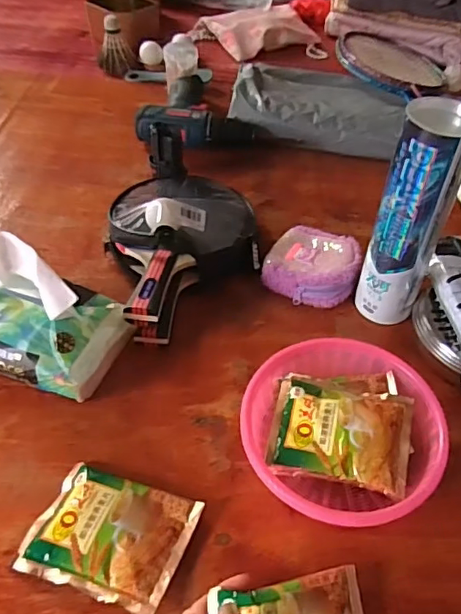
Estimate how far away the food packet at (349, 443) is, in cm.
44.4
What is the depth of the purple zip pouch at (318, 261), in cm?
62.1
